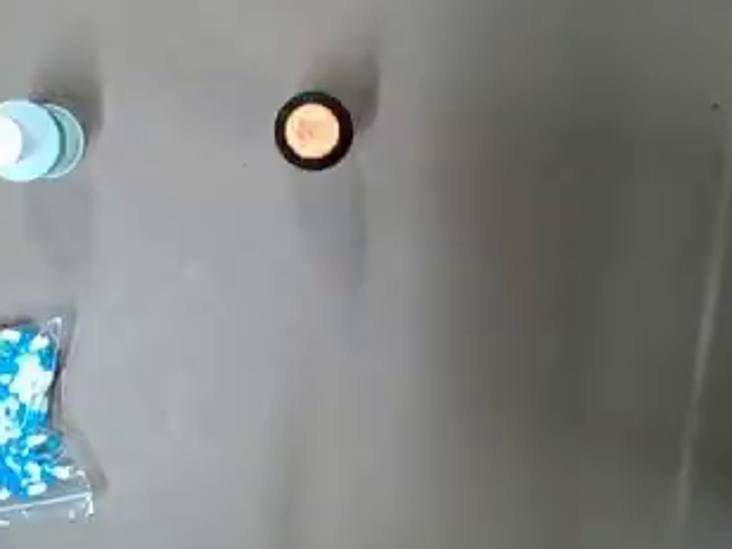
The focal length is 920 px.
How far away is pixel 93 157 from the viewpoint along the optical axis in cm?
58.4

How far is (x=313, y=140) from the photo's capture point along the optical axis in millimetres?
491

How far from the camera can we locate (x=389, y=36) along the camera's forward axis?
22.88 inches

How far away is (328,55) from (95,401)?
27.3 centimetres

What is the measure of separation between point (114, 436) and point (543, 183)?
1.074 feet

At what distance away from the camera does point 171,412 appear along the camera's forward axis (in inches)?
23.88

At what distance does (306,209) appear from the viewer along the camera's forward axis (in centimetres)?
59.3

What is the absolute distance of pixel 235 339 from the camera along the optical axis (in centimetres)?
60.2

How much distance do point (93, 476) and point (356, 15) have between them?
1.148 ft

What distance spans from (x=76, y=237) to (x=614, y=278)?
0.350 meters

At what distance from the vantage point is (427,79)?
0.585 meters

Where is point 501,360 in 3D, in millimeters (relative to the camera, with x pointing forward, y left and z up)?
(609, -88, -57)

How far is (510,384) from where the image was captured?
61.2 centimetres

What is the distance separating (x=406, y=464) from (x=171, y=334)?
17.8 centimetres

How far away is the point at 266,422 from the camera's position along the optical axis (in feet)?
2.000

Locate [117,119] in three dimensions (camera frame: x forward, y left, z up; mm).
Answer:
(581, 160, 99)

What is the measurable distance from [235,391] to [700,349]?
30.6 cm

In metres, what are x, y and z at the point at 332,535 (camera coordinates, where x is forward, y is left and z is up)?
(0.620, 0.023, -0.177)
